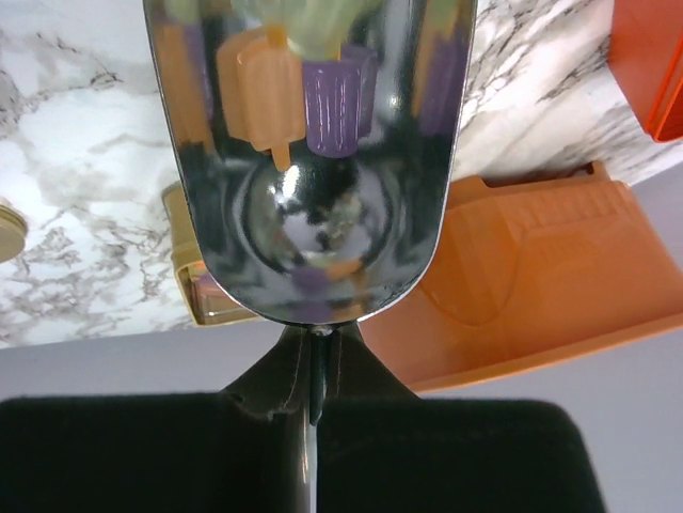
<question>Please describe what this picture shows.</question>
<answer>A dark gripper holds a shiny metal scoop carrying small orange, purple and pale green pieces above a marble-patterned surface with several colored containers.</answer>
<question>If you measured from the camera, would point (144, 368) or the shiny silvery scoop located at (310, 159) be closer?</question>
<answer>the shiny silvery scoop located at (310, 159)</answer>
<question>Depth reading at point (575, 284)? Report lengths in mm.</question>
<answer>334 millimetres</answer>
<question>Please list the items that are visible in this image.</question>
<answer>Metal scoop, small colored toy-like pieces, orange bin, red container, gold-colored containers, dark gripper</answer>
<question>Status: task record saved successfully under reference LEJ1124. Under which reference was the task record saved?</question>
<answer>The task record was saved under reference LEJ1124.</answer>
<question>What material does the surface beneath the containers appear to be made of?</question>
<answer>White marble or a marble-like material</answer>
